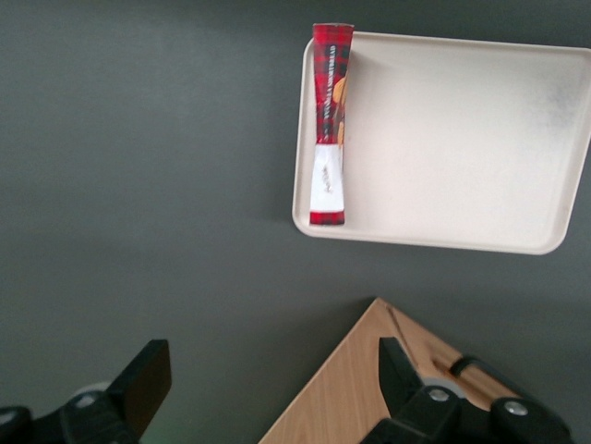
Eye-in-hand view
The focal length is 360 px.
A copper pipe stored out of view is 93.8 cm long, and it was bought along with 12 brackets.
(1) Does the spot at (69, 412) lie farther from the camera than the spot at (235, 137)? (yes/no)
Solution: No
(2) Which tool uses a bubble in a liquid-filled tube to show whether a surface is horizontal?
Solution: A spirit level
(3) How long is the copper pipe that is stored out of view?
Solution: The copper pipe is 93.8 cm long.
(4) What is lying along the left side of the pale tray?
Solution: A red plaid package
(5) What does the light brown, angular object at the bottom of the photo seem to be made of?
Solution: It seems to be made of wood.
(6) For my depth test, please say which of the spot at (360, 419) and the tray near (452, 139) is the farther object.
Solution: The tray near (452, 139)
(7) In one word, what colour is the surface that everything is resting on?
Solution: Grey
